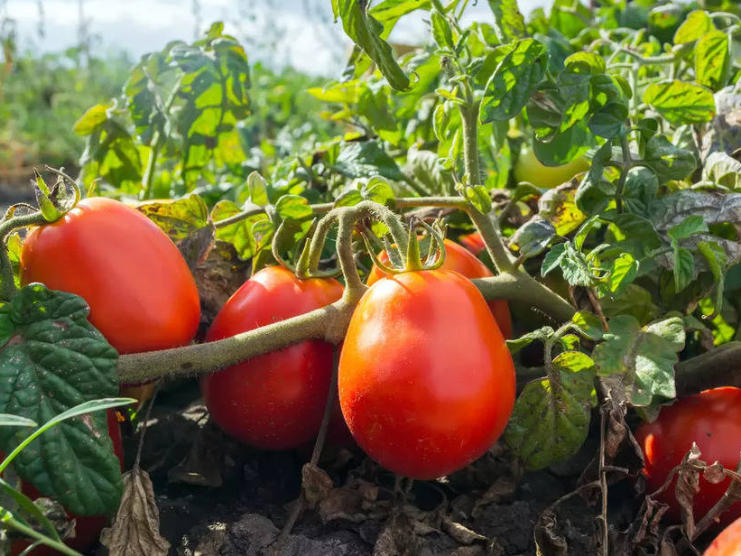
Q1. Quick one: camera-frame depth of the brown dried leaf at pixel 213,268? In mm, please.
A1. 544 mm.

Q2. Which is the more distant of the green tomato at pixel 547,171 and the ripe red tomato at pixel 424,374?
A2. The green tomato.

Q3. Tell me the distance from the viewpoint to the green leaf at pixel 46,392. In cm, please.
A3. 41.8 cm.

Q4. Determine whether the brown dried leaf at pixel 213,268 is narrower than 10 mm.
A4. No.

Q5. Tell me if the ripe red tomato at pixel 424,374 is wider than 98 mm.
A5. No.

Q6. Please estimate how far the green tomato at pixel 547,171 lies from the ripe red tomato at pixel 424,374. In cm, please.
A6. 23.2 cm.

